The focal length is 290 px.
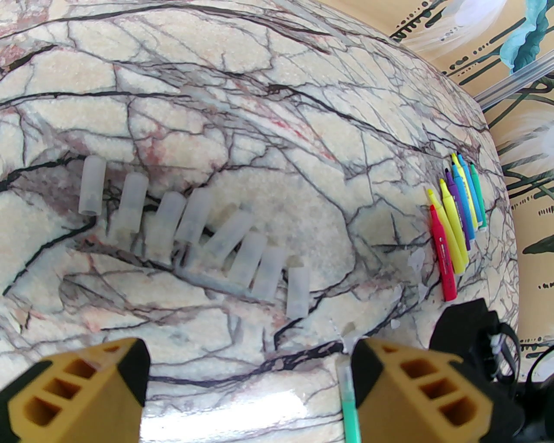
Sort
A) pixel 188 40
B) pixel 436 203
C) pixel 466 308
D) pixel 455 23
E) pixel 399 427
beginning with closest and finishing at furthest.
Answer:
pixel 399 427 < pixel 466 308 < pixel 188 40 < pixel 436 203 < pixel 455 23

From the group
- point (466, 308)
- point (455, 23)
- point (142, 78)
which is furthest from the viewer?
point (455, 23)

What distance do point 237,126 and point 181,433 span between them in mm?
232

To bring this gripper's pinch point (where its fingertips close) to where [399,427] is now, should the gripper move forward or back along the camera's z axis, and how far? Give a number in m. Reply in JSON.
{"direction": "back", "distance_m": 0.040}

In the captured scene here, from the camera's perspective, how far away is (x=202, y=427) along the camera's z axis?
0.153 meters

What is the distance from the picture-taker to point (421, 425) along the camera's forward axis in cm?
4.2

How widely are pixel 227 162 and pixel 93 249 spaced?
4.37 inches

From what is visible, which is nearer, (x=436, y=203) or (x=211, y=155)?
(x=211, y=155)

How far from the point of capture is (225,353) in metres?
0.174

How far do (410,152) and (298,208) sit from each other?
19.1 cm

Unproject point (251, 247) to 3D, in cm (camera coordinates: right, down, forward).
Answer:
(0.0, 2.4, 19.9)

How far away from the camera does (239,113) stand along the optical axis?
0.730 ft

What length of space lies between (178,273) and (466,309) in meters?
0.183

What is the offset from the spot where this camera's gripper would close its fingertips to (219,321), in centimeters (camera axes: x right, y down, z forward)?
(-1.6, 2.5, 8.7)

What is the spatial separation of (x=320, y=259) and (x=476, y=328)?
13.3 centimetres

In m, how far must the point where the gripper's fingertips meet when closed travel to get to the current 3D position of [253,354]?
0.103

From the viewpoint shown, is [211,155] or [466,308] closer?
[466,308]

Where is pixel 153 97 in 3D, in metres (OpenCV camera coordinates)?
(-0.074, -0.087, 0.198)

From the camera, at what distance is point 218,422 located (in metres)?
0.158

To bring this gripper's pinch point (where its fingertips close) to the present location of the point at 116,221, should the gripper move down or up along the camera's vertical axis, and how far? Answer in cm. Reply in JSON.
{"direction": "up", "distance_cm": 4.0}

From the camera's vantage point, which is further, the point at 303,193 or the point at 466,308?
the point at 303,193

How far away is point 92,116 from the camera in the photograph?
0.176m

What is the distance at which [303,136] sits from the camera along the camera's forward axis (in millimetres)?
242

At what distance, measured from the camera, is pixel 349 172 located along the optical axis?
9.96 inches

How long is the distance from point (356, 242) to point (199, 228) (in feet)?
0.445

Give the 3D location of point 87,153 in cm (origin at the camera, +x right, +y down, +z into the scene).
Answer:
(-11.2, -4.0, 17.0)

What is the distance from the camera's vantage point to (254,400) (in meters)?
0.171
